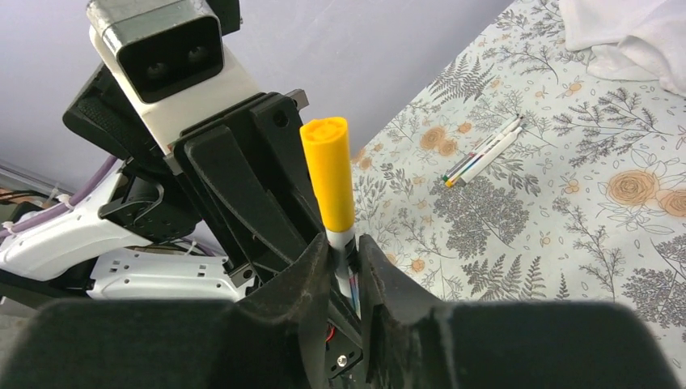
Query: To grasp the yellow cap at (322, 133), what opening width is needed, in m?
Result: 0.011m.
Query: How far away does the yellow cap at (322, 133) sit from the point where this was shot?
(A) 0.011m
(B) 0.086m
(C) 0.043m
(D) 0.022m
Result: (B)
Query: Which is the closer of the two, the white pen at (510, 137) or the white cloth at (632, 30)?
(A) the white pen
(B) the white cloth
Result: (B)
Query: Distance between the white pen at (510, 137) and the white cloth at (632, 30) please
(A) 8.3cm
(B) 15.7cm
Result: (B)
